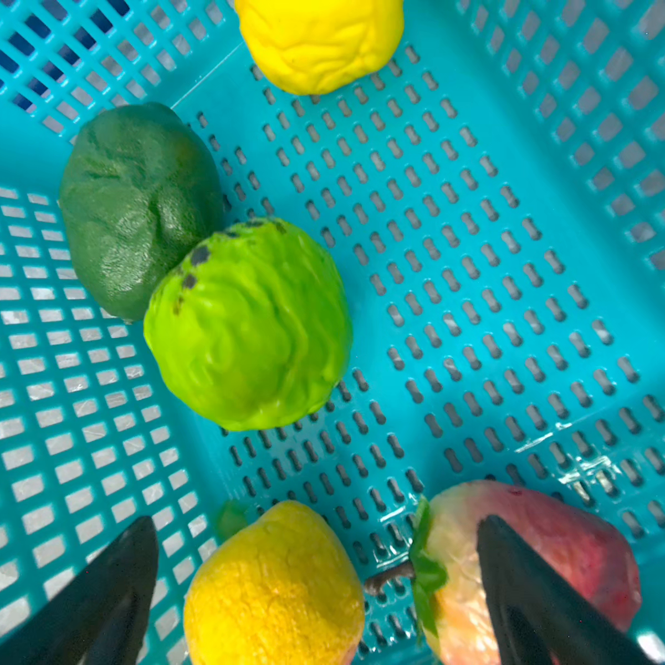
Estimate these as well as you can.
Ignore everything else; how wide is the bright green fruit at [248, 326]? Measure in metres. Best guess: 0.070 metres.
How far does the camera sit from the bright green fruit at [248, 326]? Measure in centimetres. About 12.0 centimetres from the camera.
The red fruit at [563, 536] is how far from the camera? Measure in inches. Looks like 4.3 inches.
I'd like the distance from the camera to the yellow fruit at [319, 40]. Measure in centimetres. It's about 13.5 centimetres away.
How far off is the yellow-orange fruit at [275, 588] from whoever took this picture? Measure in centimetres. That's 11.8 centimetres.
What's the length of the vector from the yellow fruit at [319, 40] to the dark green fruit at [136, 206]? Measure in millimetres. Around 88 millimetres.
